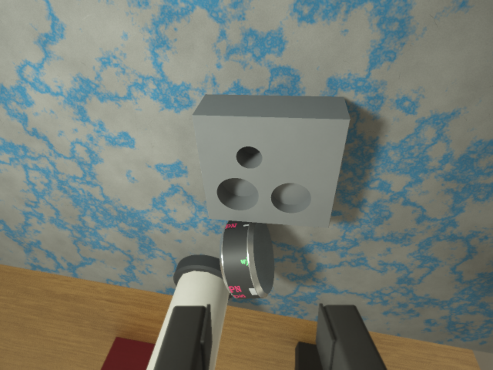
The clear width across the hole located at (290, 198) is 35 millimetres.
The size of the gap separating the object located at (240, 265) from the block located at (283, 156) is 6 millimetres.
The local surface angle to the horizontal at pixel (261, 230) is 90°.
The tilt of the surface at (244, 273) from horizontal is 30°.
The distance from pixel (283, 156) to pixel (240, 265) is 112 millimetres.
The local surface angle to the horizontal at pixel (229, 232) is 86°.
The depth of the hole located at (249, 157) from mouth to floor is 23 millimetres.
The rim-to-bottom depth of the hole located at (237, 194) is 20 millimetres.
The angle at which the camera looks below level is 50°.
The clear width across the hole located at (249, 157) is 21 millimetres.
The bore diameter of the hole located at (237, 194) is 38 millimetres.
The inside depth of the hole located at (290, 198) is 11 millimetres.
